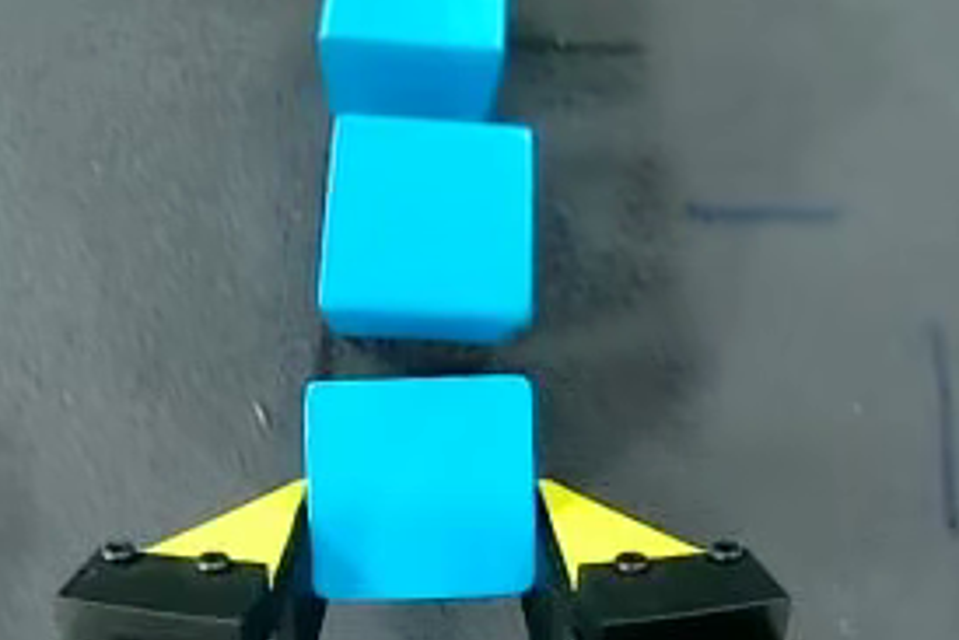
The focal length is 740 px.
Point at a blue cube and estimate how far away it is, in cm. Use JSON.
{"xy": [414, 459], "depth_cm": 9.1}
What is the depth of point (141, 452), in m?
0.119
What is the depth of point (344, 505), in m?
0.090
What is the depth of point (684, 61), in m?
0.150
